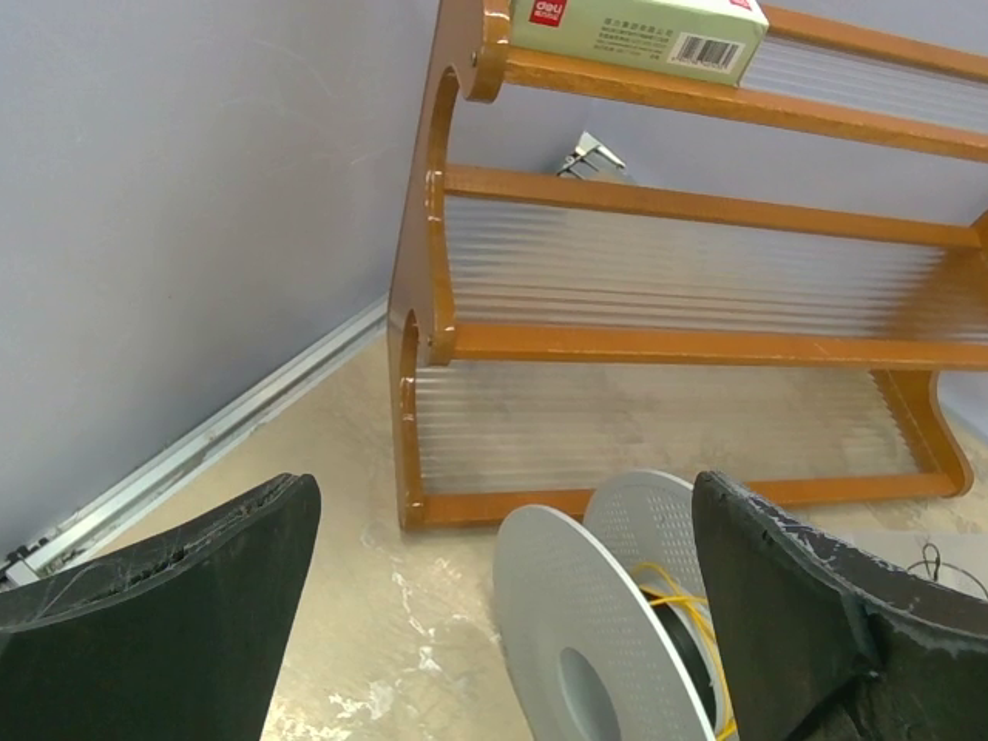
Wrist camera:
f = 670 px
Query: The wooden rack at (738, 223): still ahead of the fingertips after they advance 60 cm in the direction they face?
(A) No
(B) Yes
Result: A
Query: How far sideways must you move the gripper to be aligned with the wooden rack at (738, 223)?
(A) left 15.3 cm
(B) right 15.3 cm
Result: B
